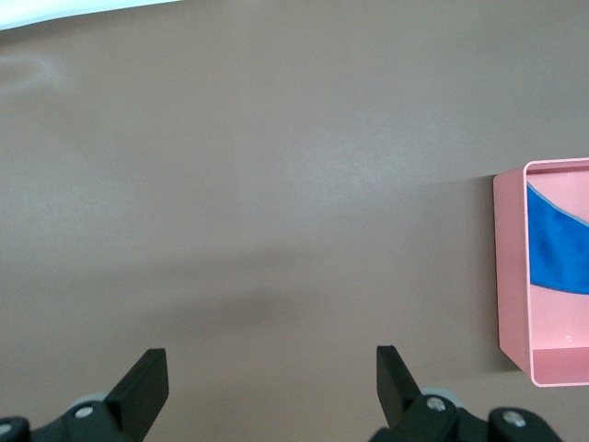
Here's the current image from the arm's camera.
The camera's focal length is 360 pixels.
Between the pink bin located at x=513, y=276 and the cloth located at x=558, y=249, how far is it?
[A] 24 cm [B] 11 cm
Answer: [B] 11 cm
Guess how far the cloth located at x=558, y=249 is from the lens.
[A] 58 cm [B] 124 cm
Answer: [A] 58 cm
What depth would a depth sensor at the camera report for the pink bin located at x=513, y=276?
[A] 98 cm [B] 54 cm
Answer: [B] 54 cm
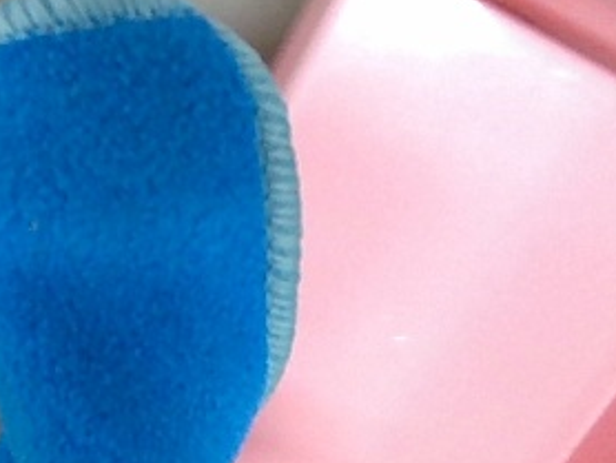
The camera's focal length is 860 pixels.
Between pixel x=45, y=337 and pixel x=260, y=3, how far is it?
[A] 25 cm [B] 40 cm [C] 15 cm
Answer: [A] 25 cm
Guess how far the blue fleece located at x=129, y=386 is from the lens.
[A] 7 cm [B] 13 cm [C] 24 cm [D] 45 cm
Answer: [B] 13 cm
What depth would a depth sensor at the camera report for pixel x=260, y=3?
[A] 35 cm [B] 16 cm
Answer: [A] 35 cm
